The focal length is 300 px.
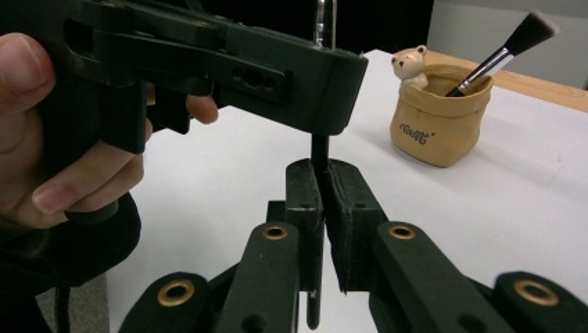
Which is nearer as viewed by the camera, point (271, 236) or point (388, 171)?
point (271, 236)

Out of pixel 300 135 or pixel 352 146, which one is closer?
pixel 352 146

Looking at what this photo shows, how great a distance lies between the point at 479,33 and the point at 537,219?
4.483ft

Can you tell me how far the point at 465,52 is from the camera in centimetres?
137.3

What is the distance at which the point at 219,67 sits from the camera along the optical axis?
0.089 m

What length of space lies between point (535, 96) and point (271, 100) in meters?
0.466

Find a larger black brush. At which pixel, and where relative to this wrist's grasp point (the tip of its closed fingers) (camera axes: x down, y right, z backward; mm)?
(513, 45), offset (-106, 172, -133)

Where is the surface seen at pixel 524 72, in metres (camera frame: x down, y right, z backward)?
(-0.391, 0.971, -1.254)

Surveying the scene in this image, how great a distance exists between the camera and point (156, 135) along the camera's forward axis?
438 millimetres

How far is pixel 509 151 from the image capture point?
0.986 feet

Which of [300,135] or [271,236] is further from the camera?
[300,135]

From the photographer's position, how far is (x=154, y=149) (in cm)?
40.7

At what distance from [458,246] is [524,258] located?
0.043 meters

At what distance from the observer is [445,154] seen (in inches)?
11.21

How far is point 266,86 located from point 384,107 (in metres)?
0.346

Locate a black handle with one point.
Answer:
(319, 147)

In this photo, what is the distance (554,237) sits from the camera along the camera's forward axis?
0.730 ft

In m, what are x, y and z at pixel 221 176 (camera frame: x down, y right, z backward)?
(0.012, -0.081, -0.338)

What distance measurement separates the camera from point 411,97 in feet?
0.919
